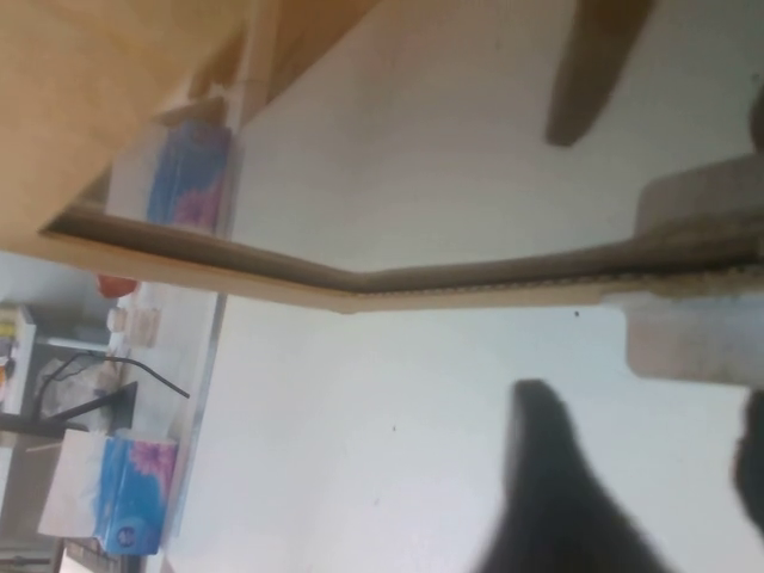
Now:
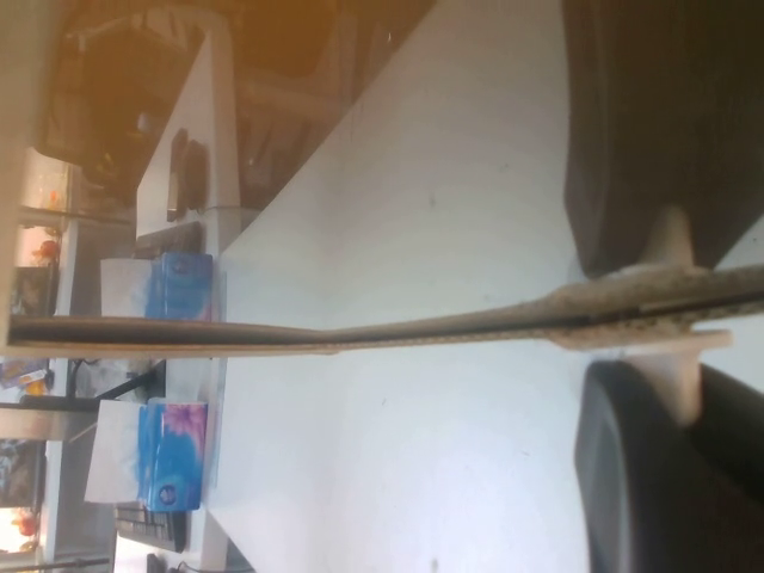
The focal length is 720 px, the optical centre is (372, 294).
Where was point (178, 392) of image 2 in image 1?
[147, 416]
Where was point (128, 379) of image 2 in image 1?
[95, 396]
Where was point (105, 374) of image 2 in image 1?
[72, 387]
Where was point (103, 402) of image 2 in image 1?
[68, 432]
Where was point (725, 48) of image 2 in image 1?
out of view
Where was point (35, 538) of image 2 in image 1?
out of view
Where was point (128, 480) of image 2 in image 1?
[86, 515]
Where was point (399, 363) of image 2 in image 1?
[397, 465]
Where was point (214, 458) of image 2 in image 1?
[178, 504]
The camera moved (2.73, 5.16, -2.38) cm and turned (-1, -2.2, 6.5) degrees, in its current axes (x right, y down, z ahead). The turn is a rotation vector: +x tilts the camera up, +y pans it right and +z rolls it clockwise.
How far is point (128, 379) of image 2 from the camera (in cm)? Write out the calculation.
Same point in image 1: (95, 396)
Lens distortion: small
With the camera's turn undone = (95, 396) rotated by (1, 2.2, -6.5) degrees = (139, 411)
Shift in y = 411 − 379 = 32 px
Pixels from centre = 411 − 294 = 117 px
Depth = (focal length × move down − pixels from centre × move ahead) / shift = (720 × 5.16 − 117 × (-2.38)) / 32 = (3715.2 − (-278.46)) / 32 = 3993.66 / 32 = 124.8 cm
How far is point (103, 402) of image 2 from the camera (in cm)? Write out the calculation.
Same point in image 1: (68, 432)
Lens distortion: small
With the camera's turn undone = (68, 432) rotated by (1, 2.2, -6.5) degrees = (117, 448)
Shift in y = 448 − 402 = 46 px
Pixels from centre = 448 − 294 = 154 px
Depth = (focal length × move down − pixels from centre × move ahead) / shift = (720 × 5.16 − 154 × (-2.38)) / 46 = (3715.2 − (-366.52)) / 46 = 4081.72 / 46 = 88.7 cm
